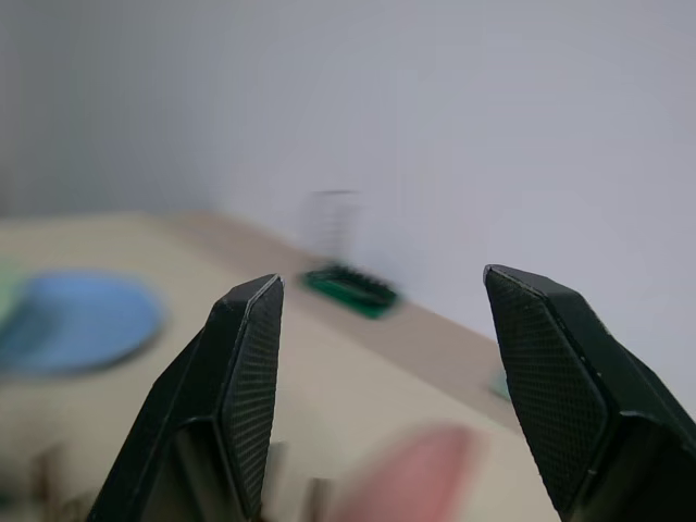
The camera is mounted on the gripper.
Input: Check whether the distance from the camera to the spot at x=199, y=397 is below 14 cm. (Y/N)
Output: Y
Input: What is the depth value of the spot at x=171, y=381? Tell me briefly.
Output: Its depth is about 6.5 cm.
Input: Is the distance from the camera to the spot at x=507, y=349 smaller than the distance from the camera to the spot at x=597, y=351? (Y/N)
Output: N
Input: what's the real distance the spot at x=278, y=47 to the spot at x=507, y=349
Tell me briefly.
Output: Approximately 84.2 cm.
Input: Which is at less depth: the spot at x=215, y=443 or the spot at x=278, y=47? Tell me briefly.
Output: the spot at x=215, y=443
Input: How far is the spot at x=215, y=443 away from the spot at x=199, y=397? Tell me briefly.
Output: My estimate is 0.7 cm.
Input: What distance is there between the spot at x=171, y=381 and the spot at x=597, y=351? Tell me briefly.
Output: Estimated: 6.5 cm.
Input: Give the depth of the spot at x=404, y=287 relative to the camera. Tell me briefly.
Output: Somewhere near 75.6 cm.
